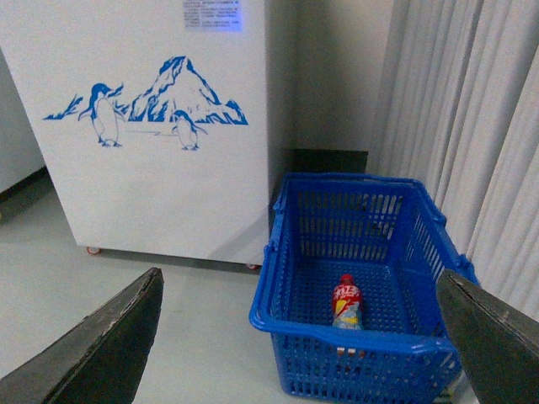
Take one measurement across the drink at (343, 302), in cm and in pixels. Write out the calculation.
Actual span ≈ 5.9 cm
Edges: (332, 302), (360, 302)
Apparent span = 360 − 332 = 28 px
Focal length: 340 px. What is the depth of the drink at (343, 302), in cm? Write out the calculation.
Depth = focal length × actual span ÷ apparent span = 340 × 5.9 ÷ 28 = 71.6 cm
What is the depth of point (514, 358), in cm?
7.2
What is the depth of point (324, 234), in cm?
82.4
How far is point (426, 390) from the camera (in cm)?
51.1
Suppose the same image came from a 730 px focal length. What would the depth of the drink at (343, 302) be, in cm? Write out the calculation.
Depth = focal length × actual span ÷ apparent span = 730 × 5.9 ÷ 28 = 153.8 cm
